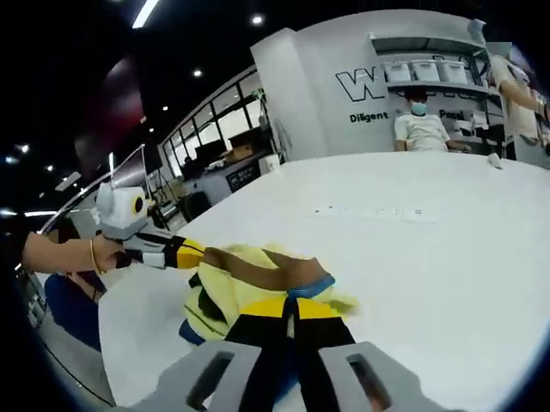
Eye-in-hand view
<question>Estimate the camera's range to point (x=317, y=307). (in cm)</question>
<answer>9.3 centimeters</answer>
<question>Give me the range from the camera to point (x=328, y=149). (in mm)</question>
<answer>2438 millimeters</answer>
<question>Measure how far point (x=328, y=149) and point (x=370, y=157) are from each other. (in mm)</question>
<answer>1829 millimeters</answer>
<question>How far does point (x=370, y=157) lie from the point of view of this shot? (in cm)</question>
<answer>75.1 centimeters</answer>
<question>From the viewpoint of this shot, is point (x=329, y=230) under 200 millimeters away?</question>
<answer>no</answer>
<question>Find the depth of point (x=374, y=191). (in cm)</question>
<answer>43.9 centimeters</answer>
